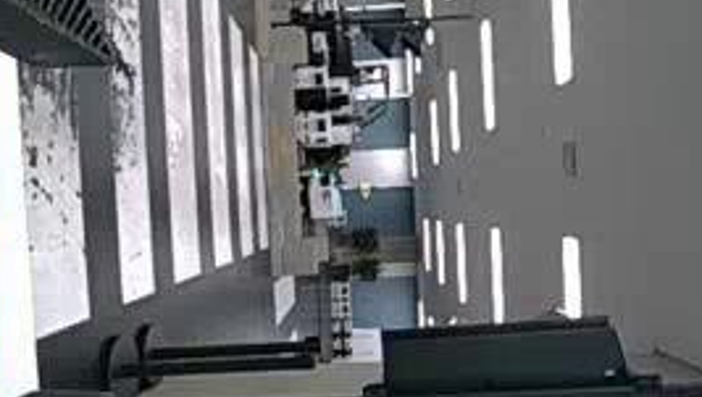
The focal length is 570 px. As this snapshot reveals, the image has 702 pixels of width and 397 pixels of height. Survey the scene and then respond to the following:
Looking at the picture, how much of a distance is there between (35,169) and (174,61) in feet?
5.811

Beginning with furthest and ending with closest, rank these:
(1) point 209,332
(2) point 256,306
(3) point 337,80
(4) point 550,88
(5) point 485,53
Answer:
(3) point 337,80 → (5) point 485,53 → (2) point 256,306 → (4) point 550,88 → (1) point 209,332

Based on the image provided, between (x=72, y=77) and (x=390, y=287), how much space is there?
1115.2 cm

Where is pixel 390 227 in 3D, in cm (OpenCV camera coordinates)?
(87.3, 67.1, 1301.8)

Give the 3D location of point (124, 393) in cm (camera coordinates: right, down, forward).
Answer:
(-100.8, 86.7, 243.4)

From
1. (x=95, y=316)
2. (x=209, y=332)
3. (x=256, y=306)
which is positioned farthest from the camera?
(x=256, y=306)

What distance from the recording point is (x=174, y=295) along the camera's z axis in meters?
3.269

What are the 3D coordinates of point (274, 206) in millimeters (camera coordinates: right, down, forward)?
(-981, 106, 7233)

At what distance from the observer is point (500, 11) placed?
621.6cm

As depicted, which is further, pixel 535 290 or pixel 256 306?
pixel 256 306

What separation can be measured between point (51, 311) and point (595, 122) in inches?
136.50

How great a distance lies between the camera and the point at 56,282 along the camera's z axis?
2007mm

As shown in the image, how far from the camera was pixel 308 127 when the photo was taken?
965.0cm

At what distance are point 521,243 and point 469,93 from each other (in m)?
2.758

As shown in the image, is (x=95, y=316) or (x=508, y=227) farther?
(x=508, y=227)

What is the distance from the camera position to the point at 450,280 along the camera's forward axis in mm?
9363

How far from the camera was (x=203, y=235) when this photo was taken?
3967 millimetres

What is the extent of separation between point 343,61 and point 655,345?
7.925 metres

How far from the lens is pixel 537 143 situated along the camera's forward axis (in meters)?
5.108

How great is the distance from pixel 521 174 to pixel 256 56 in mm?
3191

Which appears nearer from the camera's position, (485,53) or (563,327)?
(563,327)

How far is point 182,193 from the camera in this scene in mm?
3529

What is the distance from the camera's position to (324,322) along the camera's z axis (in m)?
11.382
